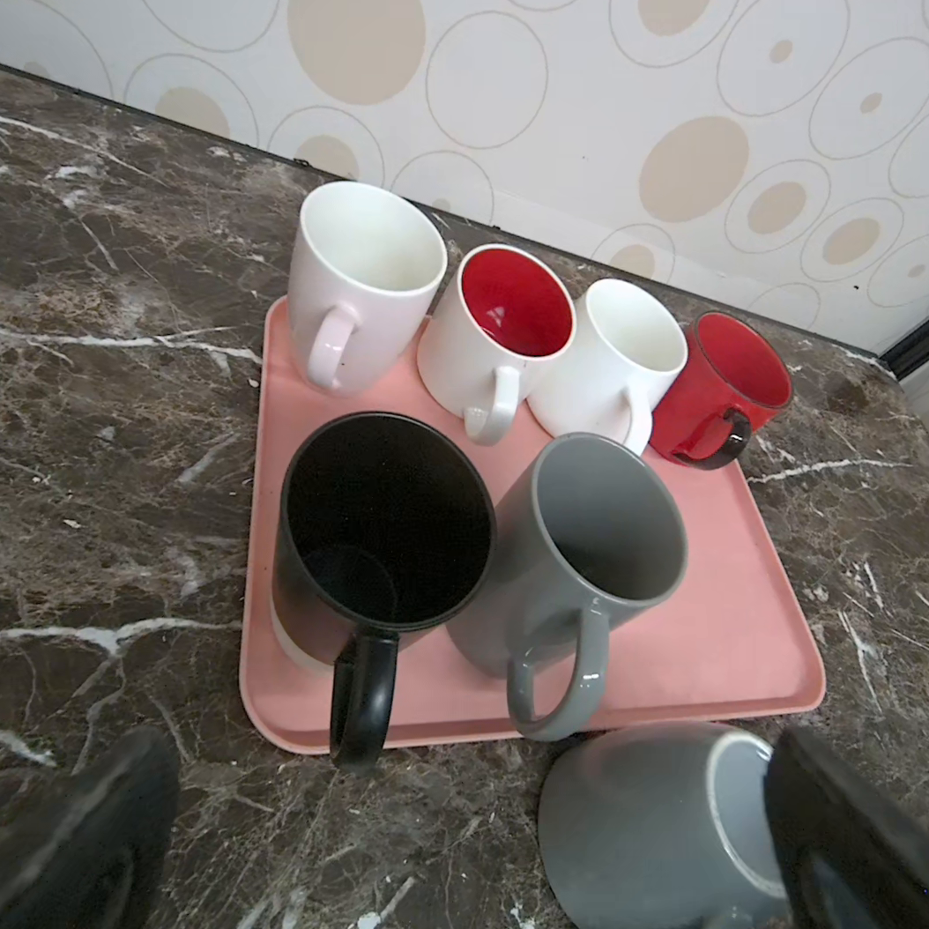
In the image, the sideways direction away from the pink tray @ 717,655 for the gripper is left.
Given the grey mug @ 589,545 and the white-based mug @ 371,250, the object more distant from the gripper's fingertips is the white-based mug.
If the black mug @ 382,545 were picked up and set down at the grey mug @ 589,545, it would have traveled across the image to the right.
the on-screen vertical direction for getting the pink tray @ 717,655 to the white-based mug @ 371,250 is up
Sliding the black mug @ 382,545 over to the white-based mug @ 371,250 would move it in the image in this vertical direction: up.
